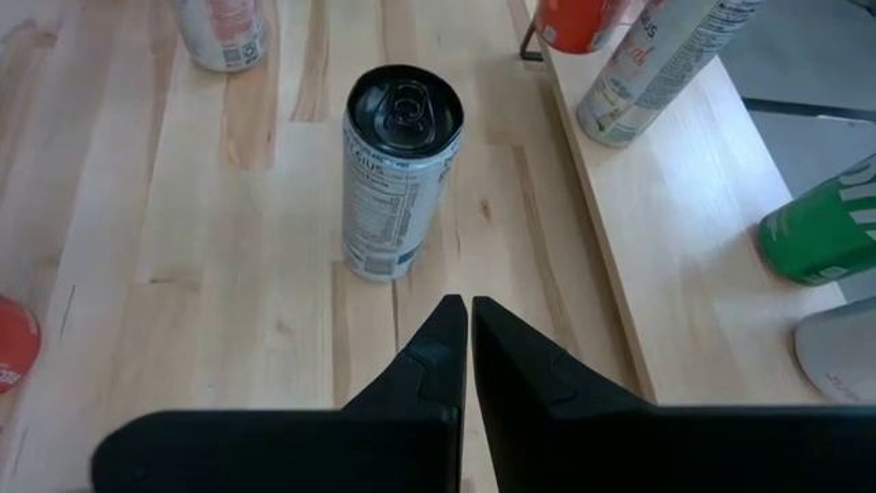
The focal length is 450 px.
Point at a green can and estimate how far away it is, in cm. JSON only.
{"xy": [816, 234], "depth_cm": 30.7}
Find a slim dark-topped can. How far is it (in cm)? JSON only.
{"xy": [403, 117], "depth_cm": 20.5}
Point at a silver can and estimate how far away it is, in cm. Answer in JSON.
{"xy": [223, 26], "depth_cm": 34.4}
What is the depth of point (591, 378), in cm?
6.6
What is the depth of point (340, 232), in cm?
34.3
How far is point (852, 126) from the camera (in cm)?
189.7
